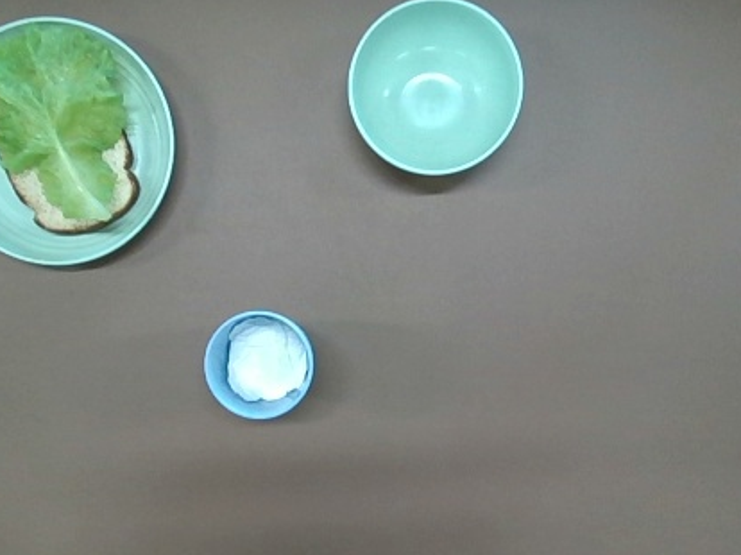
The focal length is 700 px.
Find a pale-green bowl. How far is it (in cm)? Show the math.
Position in the image: (434, 68)
Edges: (348, 85), (523, 85)
Size in the image = 523 - 348 = 175 px
Real size ≈ 13.6 cm
Depth = focal length × real size / size in the image = 700 × 13.6 / 175 = 54.4 cm
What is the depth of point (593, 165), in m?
0.589
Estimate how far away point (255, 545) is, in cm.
62.0
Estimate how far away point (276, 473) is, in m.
0.615
